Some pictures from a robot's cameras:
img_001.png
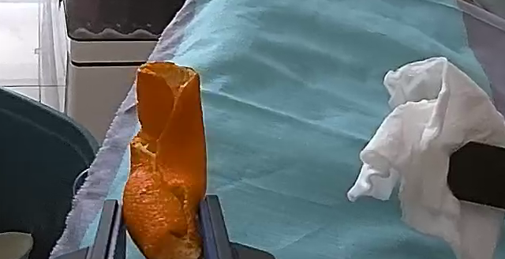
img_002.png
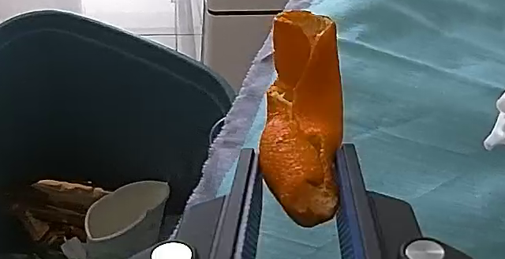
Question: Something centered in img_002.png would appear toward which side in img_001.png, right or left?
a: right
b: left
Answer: b

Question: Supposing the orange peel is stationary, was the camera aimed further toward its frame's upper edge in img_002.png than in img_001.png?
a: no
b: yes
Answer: a

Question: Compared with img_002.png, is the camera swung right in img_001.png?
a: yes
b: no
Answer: a

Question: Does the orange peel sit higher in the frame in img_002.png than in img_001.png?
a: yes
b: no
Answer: a

